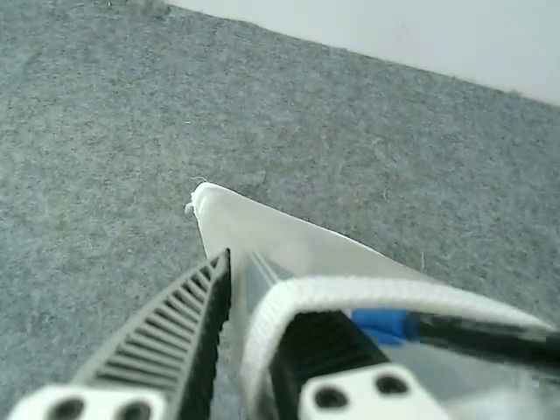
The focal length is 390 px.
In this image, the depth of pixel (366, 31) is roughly 39.1 cm.
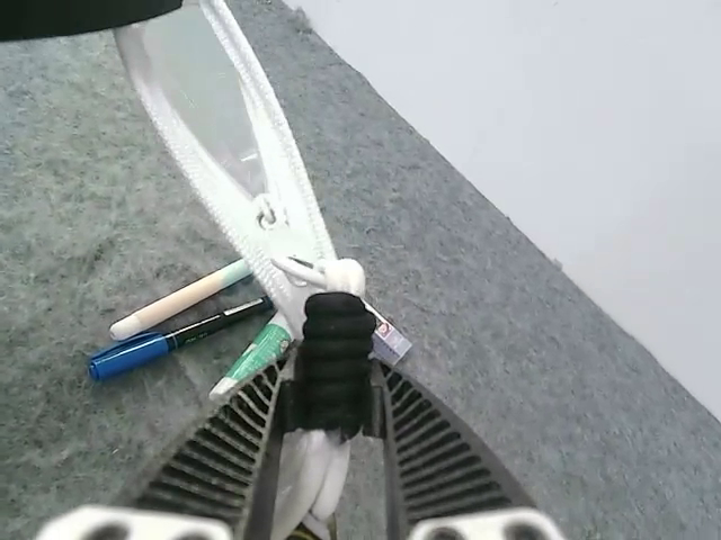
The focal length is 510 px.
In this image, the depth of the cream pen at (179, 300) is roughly 31.0 cm.
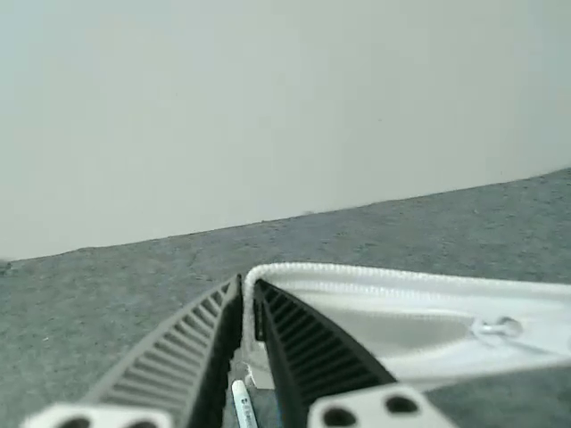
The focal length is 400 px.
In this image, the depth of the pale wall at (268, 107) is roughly 47.0 cm.
